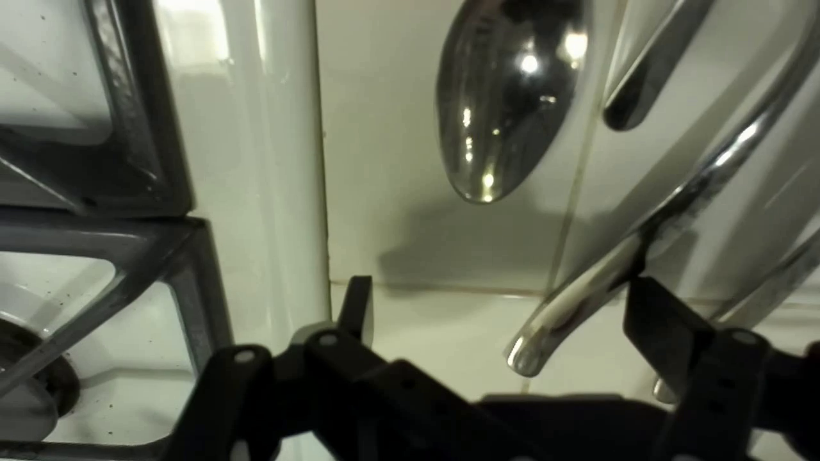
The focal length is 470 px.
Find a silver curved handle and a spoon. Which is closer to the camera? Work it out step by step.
Silver curved handle: pixel (576, 301), depth: about 15.8 cm
Spoon: pixel (512, 97), depth: about 10.9 cm
Compare the depths: 10.9 < 15.8
Answer: spoon
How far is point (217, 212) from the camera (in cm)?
16.1
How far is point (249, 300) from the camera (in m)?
0.182
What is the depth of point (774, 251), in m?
0.159
